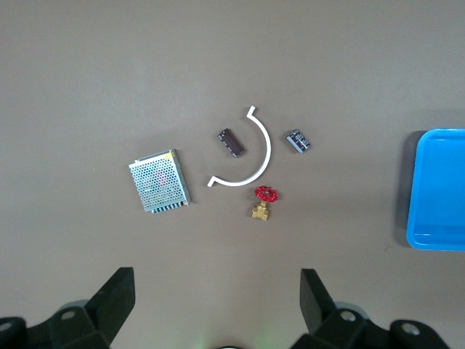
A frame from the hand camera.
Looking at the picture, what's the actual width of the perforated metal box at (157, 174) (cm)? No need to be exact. 10 centimetres
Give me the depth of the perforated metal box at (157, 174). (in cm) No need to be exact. 61 centimetres
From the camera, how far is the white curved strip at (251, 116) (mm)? 594 millimetres
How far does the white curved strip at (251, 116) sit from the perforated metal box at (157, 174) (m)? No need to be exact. 0.24 metres
